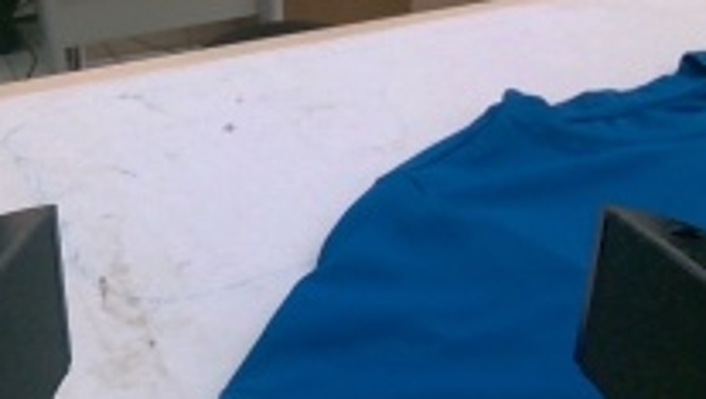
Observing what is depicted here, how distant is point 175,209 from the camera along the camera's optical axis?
0.834ft

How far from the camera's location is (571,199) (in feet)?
0.899

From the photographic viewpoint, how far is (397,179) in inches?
10.74

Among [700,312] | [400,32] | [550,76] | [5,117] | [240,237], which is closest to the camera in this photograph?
[700,312]

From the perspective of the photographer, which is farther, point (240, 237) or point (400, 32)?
point (400, 32)

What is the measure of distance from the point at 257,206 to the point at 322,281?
53 mm

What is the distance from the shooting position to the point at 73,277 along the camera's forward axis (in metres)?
0.213

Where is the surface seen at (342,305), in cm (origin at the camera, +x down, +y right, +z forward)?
(3.0, -0.3, 21.0)

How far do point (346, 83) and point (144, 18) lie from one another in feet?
4.766

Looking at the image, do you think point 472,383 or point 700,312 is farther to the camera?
point 472,383

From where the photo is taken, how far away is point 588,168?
0.291 m

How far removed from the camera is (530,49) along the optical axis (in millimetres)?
445

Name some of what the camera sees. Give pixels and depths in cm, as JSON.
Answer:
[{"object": "blue T-shirt", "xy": [632, 179], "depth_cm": 28.9}, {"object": "white sheet", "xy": [219, 144], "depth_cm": 30.6}]

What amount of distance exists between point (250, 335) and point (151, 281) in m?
0.040

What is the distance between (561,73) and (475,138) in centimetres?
12.5

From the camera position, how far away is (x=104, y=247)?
23.0 cm

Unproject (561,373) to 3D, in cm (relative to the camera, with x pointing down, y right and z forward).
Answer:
(4.4, 5.1, 19.1)

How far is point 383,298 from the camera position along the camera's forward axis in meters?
0.214
